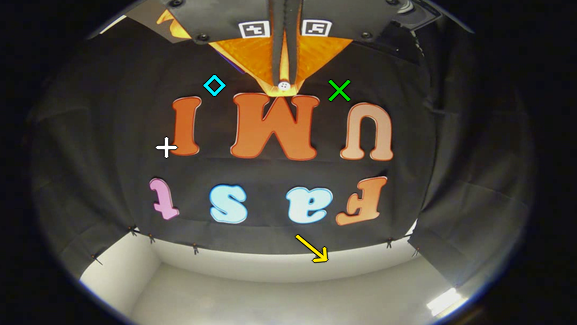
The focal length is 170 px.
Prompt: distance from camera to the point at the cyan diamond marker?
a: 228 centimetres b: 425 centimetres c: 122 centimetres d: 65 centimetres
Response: d

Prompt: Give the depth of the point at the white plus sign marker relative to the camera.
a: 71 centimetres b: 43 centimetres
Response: a

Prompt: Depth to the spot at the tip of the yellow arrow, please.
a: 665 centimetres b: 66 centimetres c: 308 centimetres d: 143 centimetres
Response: d

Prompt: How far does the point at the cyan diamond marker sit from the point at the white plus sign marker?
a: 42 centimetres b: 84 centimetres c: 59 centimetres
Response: a

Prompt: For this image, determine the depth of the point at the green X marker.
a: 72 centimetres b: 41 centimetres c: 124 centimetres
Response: a

